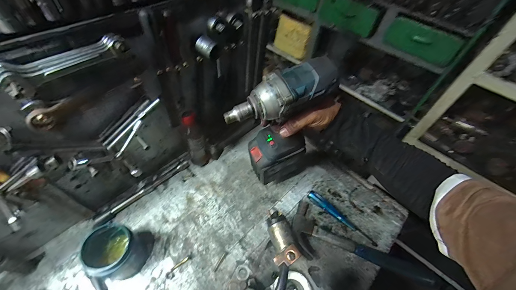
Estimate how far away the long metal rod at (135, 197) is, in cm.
58.8
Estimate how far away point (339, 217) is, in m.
0.57
